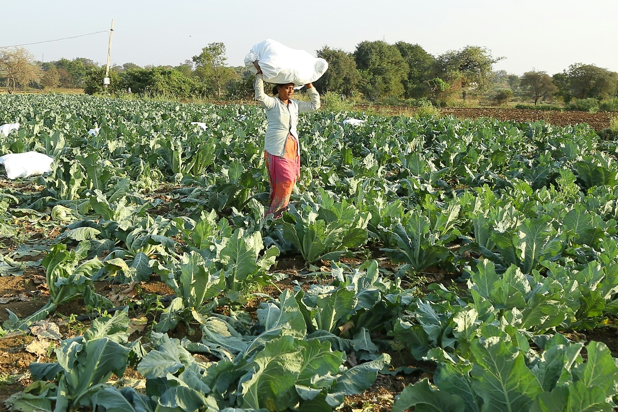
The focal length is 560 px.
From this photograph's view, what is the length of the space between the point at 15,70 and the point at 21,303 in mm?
71058

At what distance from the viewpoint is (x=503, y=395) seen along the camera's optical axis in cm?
226

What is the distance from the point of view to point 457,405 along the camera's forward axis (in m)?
2.43

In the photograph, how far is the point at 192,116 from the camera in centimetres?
1803

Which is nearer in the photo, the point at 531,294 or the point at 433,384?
the point at 433,384

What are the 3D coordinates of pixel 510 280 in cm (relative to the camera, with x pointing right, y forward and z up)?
(120, 348, -43)

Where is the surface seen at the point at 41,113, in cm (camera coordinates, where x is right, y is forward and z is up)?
(-853, 1743, 294)

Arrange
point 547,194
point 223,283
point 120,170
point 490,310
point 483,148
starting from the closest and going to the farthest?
point 490,310
point 223,283
point 547,194
point 120,170
point 483,148

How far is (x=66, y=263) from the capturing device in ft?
12.8

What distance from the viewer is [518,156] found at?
35.4 feet

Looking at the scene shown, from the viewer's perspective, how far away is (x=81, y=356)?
283cm

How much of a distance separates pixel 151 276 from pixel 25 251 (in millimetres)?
1359

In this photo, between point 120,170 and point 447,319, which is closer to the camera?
point 447,319

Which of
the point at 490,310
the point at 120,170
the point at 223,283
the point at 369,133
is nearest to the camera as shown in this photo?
the point at 490,310

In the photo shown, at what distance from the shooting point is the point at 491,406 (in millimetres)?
2301

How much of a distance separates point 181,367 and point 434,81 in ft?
161

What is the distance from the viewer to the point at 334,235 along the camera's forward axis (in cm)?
507

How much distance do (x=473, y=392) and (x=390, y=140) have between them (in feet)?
31.5

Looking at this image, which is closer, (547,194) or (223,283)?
(223,283)

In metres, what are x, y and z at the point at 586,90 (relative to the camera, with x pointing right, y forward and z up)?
(26.02, 53.24, 11.01)

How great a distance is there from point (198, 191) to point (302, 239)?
2.54m

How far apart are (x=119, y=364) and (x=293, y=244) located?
269cm

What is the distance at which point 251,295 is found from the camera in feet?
14.5
